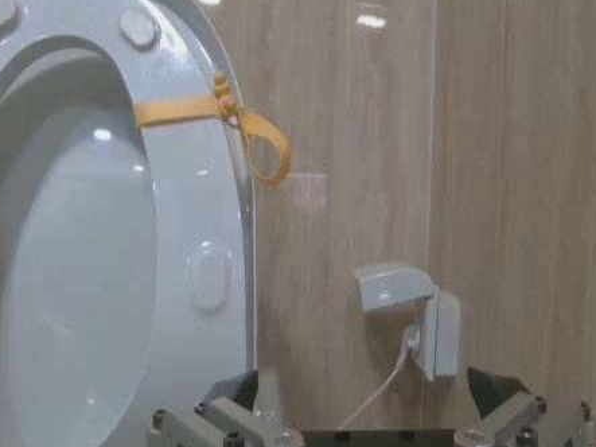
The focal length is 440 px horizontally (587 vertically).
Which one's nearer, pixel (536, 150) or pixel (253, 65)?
pixel (536, 150)
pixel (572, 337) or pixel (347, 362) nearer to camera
pixel (572, 337)
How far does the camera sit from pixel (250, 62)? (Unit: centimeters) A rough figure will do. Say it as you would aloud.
seventy-eight centimetres
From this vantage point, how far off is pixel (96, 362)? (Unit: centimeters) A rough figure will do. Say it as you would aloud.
forty-six centimetres
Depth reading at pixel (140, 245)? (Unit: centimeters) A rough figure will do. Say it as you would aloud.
forty-eight centimetres
